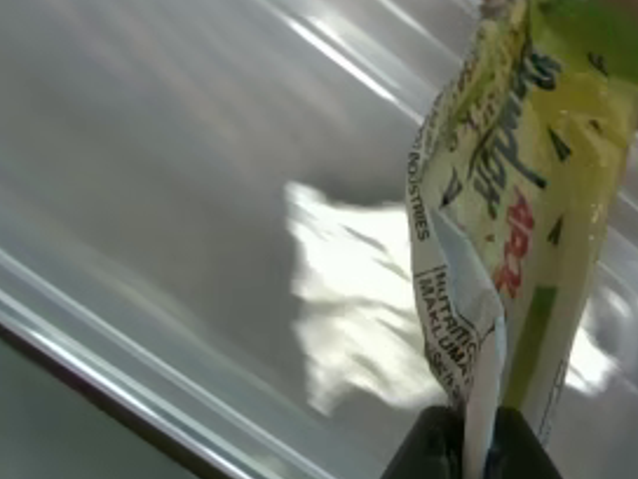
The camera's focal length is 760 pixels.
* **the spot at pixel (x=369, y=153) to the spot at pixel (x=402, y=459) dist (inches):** 9
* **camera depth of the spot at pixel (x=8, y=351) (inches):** 11
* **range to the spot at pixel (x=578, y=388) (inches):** 12
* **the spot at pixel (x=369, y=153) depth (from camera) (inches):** 12
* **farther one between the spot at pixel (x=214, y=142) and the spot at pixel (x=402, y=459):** spot at pixel (x=214, y=142)
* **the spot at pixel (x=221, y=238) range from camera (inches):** 11
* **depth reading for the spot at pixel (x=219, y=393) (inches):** 11
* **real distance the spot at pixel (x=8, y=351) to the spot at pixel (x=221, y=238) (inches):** 3
